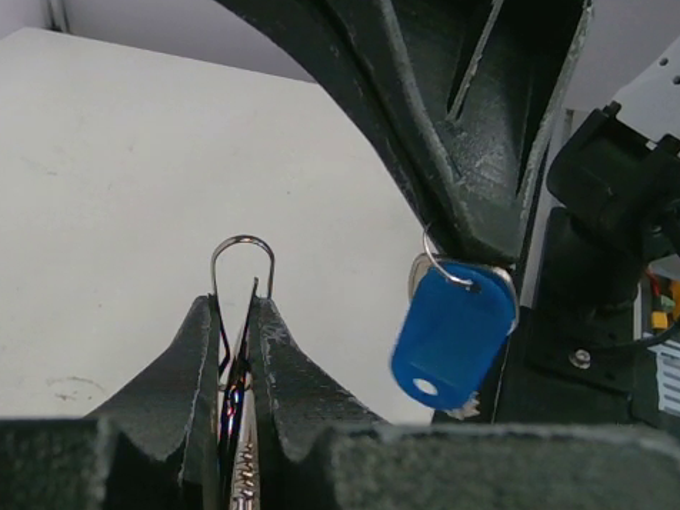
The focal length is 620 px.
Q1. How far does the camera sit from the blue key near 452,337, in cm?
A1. 14 centimetres

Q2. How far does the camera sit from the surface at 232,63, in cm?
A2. 83 centimetres

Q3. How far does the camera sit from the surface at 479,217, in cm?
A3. 14 centimetres

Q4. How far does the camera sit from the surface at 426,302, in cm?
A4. 14 centimetres

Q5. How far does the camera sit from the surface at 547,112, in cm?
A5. 16 centimetres

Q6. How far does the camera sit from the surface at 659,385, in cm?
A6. 47 centimetres

